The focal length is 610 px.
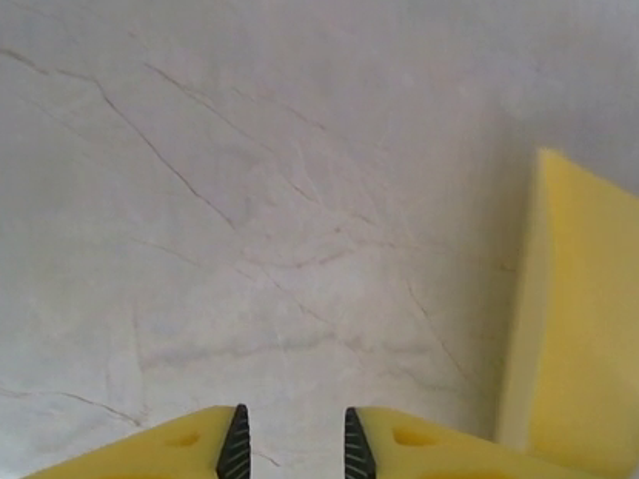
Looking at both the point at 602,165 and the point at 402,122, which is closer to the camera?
the point at 402,122

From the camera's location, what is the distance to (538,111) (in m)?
0.25

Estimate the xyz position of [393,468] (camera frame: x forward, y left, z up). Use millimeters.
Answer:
(71, -8, -26)

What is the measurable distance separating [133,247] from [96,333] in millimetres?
27

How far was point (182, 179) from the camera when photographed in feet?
0.60

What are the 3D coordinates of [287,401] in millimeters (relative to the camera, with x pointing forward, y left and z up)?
(207, 11, -54)

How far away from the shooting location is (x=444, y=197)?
22.9 centimetres

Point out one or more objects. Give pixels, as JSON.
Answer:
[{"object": "plane", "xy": [608, 331]}]

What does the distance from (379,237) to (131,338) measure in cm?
9.1

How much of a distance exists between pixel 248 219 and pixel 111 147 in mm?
48

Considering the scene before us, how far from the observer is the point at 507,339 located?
24.9 cm

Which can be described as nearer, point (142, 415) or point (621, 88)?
point (142, 415)

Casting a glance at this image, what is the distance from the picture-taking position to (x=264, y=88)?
0.19 m

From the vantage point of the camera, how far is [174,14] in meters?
0.18

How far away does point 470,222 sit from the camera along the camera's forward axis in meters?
0.23

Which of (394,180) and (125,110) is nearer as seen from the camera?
(125,110)

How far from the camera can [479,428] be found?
247 millimetres

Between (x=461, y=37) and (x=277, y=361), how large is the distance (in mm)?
136
